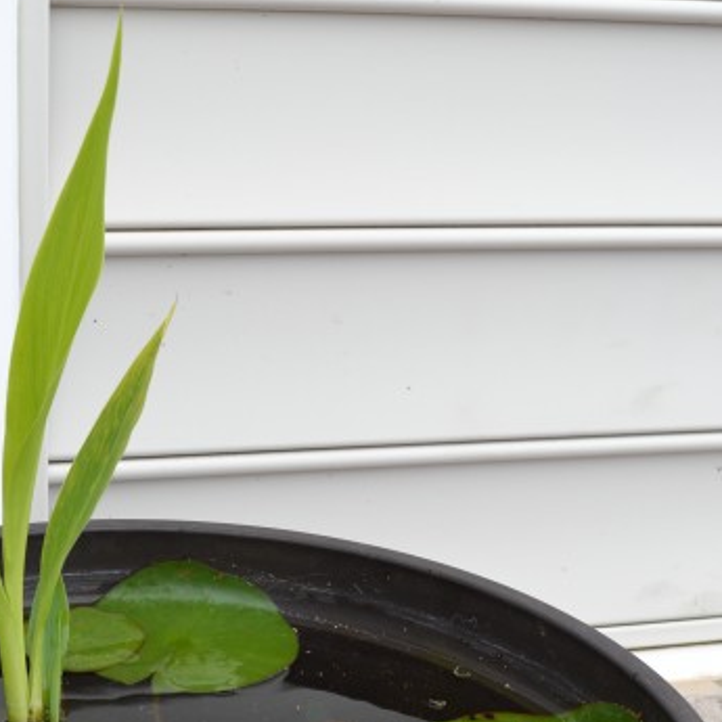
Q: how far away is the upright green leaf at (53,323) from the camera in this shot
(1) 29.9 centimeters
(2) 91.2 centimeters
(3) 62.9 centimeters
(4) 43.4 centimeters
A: 2
